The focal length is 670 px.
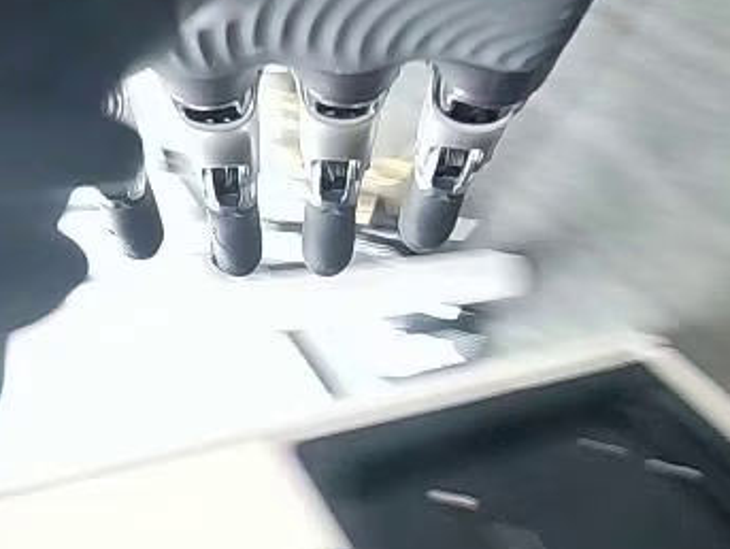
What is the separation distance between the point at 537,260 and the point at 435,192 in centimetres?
78.6

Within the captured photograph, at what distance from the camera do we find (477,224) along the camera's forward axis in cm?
99.0

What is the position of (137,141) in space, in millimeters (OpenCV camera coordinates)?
(-24, -14, 72)

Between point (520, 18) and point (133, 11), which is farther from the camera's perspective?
point (520, 18)

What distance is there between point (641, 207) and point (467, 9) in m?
0.779

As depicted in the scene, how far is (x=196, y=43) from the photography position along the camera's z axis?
0.077 meters

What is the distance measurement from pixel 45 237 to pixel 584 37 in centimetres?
86.5

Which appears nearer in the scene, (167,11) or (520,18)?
(167,11)

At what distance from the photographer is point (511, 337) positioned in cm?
96.8

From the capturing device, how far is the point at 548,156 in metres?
0.893

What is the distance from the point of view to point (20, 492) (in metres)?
0.334

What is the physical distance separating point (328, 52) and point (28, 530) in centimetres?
33.2

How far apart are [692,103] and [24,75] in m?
0.805

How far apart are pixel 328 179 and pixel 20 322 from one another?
10.7 cm

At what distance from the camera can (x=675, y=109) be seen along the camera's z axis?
77.3cm

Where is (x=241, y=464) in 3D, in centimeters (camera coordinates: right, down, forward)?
(-7.8, 12.0, 40.8)

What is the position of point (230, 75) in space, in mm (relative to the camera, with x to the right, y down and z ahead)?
(-18, -25, 89)

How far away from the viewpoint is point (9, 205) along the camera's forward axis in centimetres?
5.8

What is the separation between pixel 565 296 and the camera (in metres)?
0.892

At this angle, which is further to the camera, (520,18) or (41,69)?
(520,18)

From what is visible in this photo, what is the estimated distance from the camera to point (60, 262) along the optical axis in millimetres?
66
